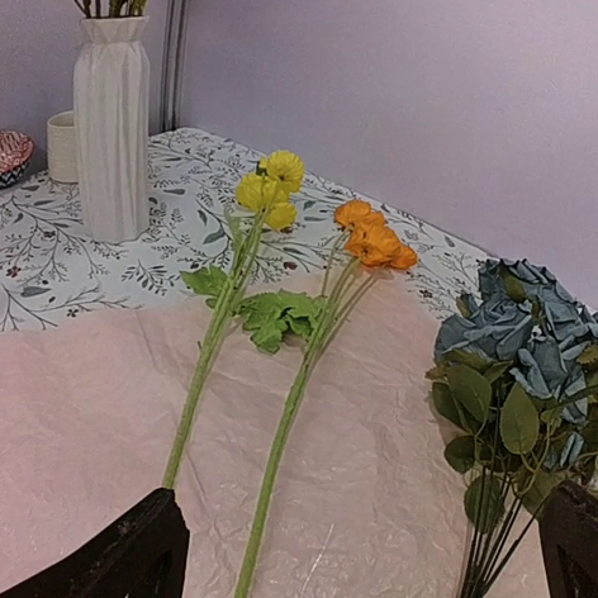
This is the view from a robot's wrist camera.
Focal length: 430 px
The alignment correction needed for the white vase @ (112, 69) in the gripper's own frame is 22 cm left and 14 cm up.
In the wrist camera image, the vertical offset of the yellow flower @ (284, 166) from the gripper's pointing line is 2 cm up.
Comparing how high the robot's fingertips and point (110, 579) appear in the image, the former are higher.
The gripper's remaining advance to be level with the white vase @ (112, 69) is 31 cm.
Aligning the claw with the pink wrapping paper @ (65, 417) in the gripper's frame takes 21 cm left and 10 cm down.
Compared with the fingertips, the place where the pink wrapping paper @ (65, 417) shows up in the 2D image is higher.
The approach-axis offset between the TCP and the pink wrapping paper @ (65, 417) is 13 cm.
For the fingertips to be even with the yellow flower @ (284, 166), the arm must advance 39 cm.
